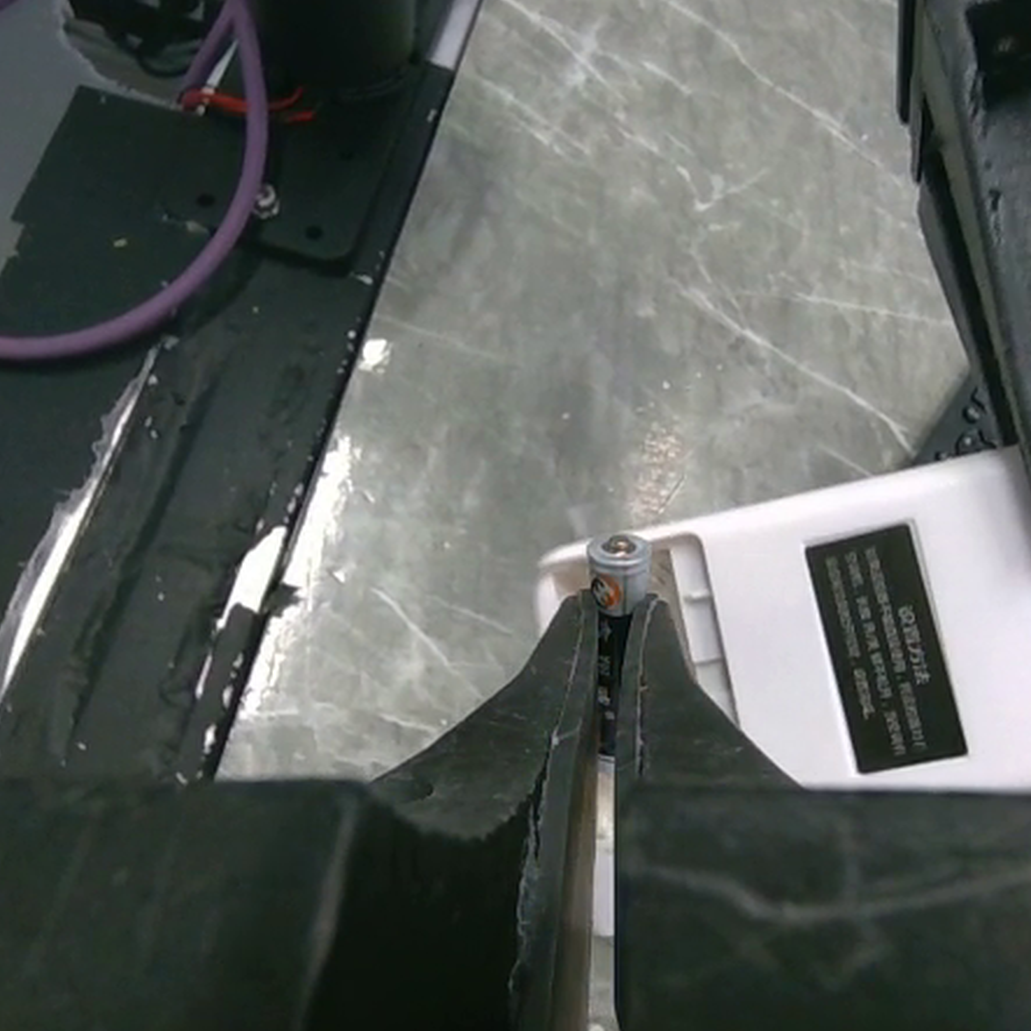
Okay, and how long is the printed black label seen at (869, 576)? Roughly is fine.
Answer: Looks like 4 cm.
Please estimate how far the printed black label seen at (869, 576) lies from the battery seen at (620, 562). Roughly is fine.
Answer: Estimated: 4 cm.
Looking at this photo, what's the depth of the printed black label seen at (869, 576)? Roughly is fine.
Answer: Somewhere near 15 cm.
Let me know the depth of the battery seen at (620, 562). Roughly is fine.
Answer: Looks like 14 cm.
